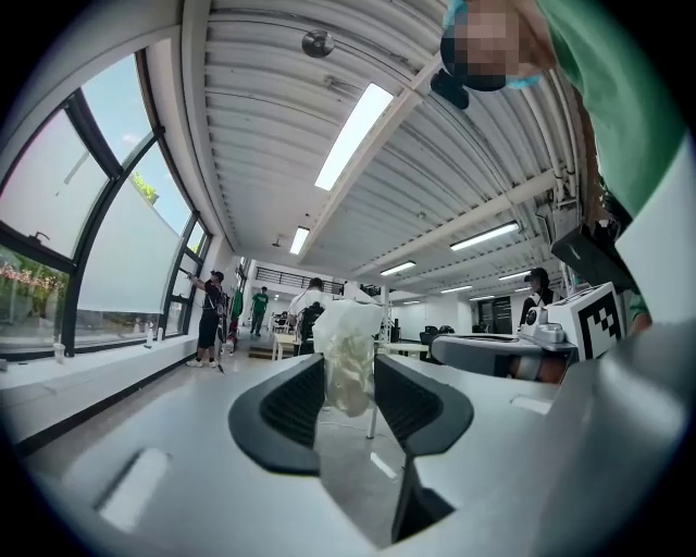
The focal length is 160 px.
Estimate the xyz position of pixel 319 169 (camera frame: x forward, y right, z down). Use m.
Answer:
(1.826, -0.347, -1.343)

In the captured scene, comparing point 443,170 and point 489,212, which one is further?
point 489,212

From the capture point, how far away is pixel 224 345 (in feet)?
8.641

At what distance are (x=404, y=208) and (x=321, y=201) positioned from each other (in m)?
1.296

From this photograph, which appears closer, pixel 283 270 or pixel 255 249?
pixel 255 249

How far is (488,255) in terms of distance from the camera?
3.296 m

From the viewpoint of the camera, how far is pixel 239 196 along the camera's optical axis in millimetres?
2308

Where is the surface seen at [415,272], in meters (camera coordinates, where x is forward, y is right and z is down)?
(4.855, 2.131, -0.124)

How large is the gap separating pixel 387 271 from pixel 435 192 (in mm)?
2489

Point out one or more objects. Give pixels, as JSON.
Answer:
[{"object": "pale wad", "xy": [348, 353]}]

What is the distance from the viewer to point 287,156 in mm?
1637

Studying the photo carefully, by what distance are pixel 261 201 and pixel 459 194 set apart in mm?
3076

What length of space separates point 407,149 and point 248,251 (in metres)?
4.526

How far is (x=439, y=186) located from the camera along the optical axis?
1.855 metres

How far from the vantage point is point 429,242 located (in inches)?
115.75

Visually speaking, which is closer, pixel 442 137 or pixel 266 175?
pixel 442 137

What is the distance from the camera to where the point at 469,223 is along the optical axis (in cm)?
221.1

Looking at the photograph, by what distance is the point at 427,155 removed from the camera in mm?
1469
